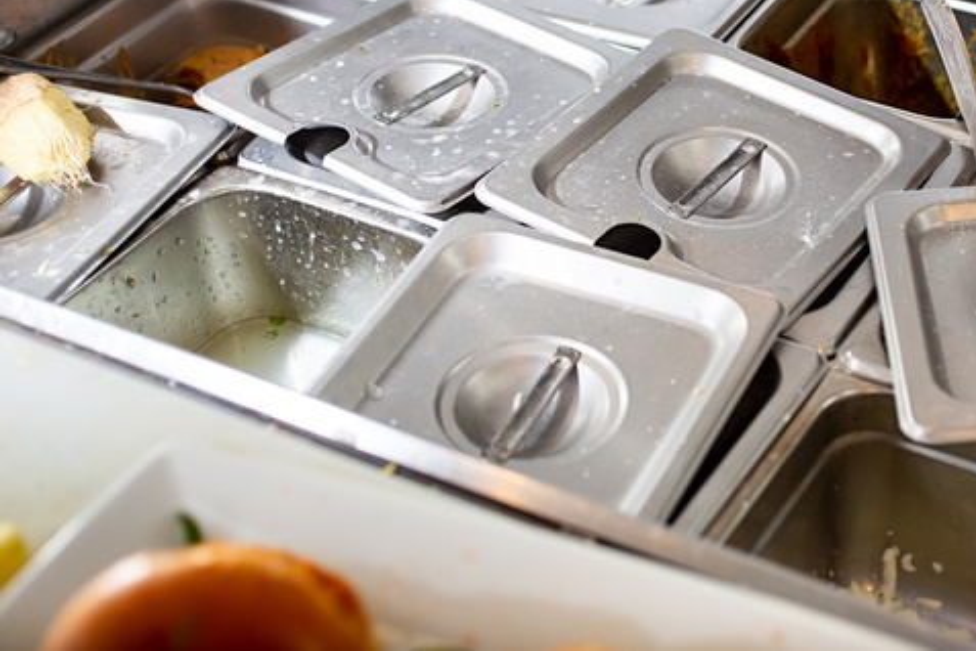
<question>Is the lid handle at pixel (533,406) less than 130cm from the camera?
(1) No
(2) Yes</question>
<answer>2</answer>
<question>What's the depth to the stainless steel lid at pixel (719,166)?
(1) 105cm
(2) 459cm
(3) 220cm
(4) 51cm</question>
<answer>1</answer>
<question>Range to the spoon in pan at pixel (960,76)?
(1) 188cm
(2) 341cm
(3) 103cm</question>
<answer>3</answer>
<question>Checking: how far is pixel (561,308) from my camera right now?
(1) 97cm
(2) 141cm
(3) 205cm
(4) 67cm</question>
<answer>1</answer>
